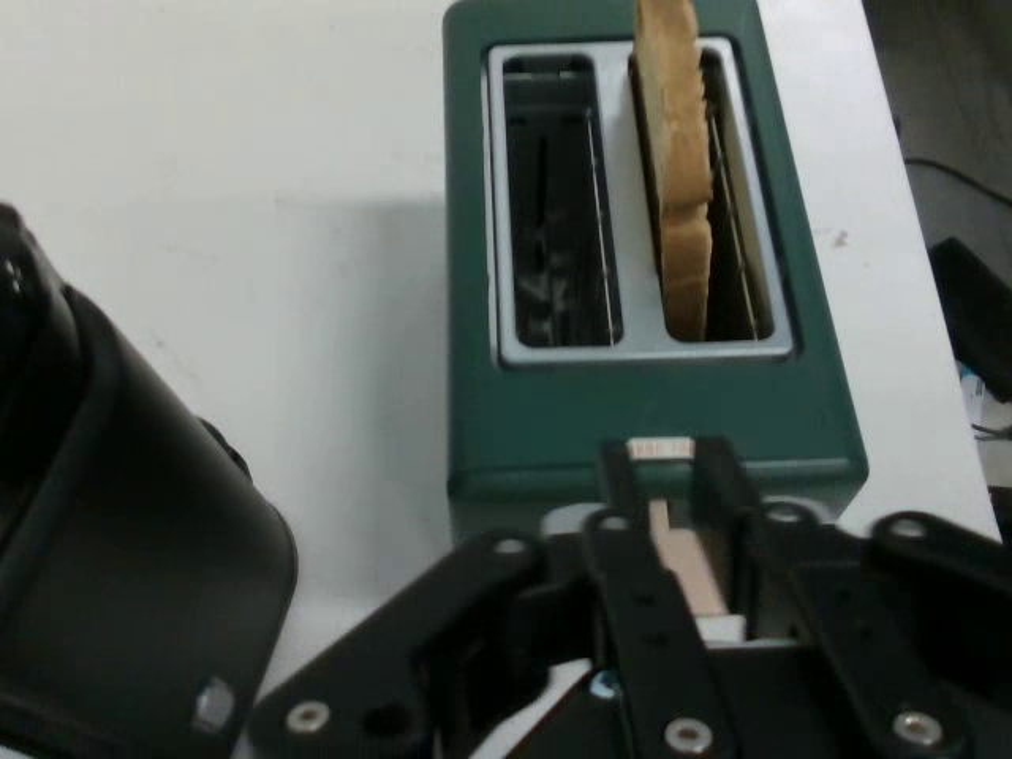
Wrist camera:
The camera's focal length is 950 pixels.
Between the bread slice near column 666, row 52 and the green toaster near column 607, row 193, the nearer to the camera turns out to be the bread slice.
